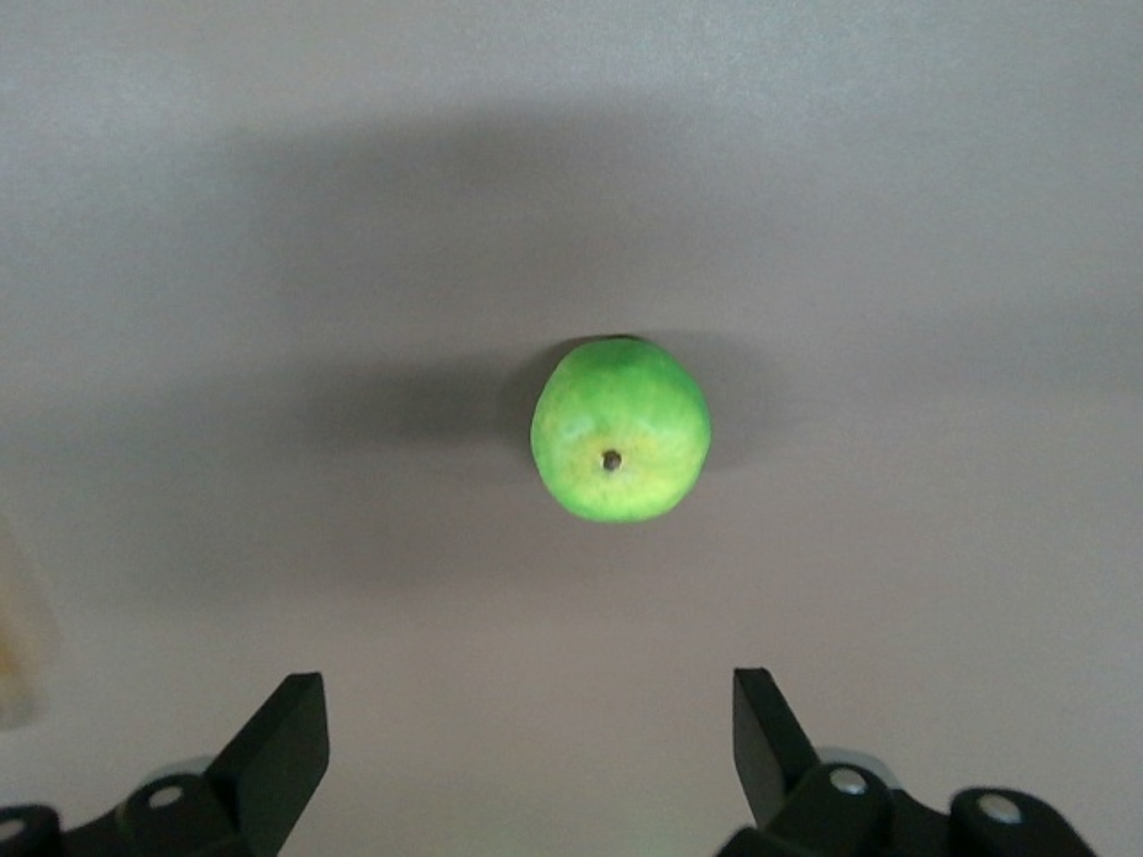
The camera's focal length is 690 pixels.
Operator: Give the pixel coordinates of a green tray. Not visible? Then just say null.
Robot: null
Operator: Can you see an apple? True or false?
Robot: True
